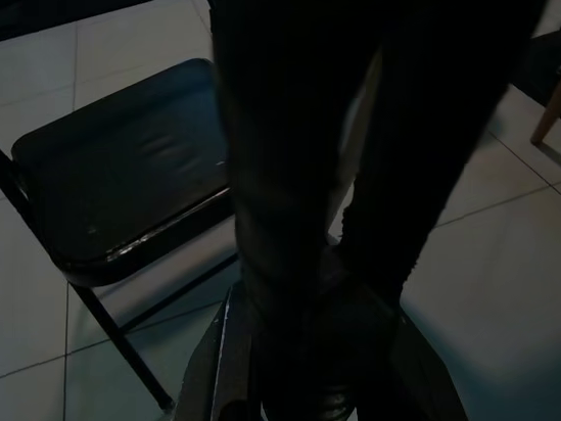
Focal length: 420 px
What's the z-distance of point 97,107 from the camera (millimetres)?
702 mm

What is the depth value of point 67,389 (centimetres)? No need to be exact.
76 cm

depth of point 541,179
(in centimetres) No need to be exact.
93 cm

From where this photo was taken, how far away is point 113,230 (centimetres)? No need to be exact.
49 cm

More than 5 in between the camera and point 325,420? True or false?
false

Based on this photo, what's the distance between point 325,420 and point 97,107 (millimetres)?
733 mm

